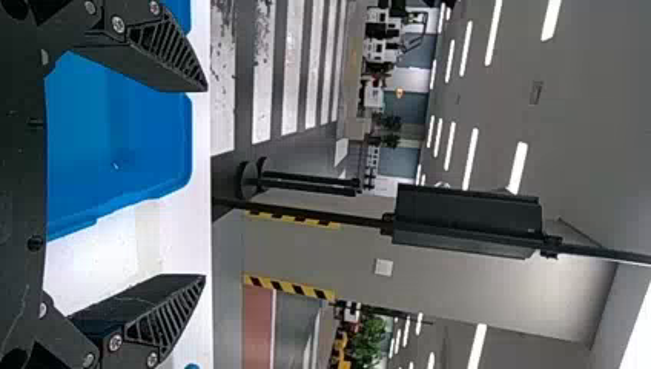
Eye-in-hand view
pixel (372, 185) depth estimate (feet) ... 39.3
pixel (300, 77) depth estimate (feet) ... 12.2
pixel (464, 220) depth estimate (feet) ... 5.5
pixel (399, 297) depth estimate (feet) ... 8.5
pixel (519, 63) depth estimate (feet) ... 14.7
pixel (410, 197) depth estimate (feet) ... 5.8
pixel (289, 266) observed depth (feet) ... 9.0
straight-line distance pixel (372, 185) to pixel (399, 297) (feet) ... 31.0
